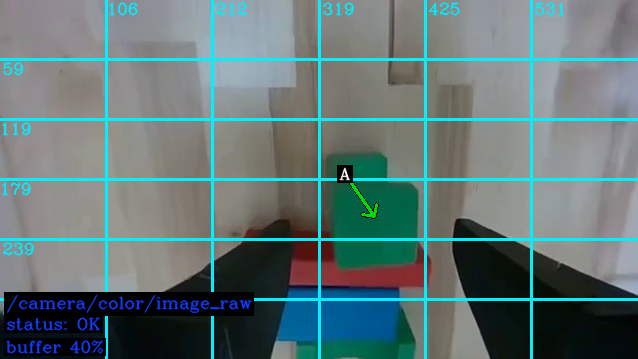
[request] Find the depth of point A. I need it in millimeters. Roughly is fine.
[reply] 125
